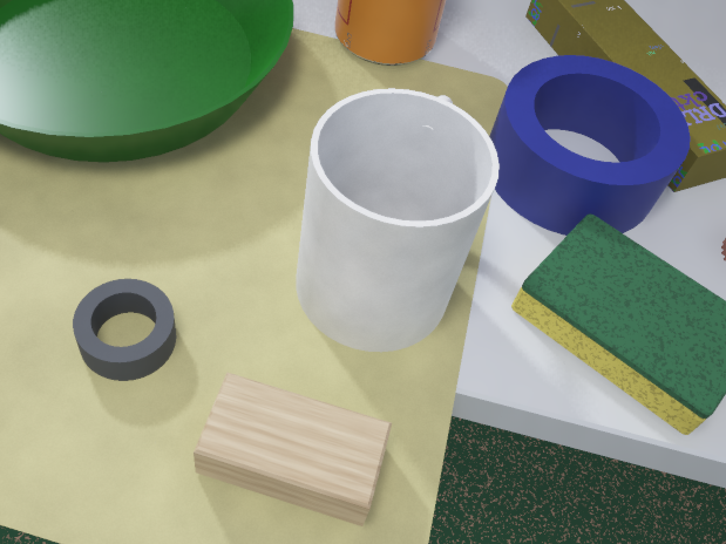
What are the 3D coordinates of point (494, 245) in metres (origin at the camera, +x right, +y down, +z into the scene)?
(0.078, -0.016, 0.467)

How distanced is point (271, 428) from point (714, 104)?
0.362 meters

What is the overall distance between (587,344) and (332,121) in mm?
177

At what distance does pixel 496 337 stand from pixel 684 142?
166mm

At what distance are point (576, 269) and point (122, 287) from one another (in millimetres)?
242

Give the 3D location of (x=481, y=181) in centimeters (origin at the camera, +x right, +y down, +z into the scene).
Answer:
(5.6, -4.3, 37.3)

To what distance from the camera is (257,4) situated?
0.538 meters

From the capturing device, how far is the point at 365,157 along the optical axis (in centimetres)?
40.9

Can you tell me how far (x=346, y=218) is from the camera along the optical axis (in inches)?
13.26

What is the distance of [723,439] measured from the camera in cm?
41.2

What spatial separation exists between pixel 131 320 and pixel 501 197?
23.6cm

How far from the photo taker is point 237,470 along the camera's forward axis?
0.343 m

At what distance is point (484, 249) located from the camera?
465 millimetres

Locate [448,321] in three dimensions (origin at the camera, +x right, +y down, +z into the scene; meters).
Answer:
(0.047, 0.027, 0.431)

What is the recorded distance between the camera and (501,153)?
1.564 ft

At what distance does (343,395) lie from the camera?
0.395 metres

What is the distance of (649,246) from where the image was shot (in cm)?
48.3
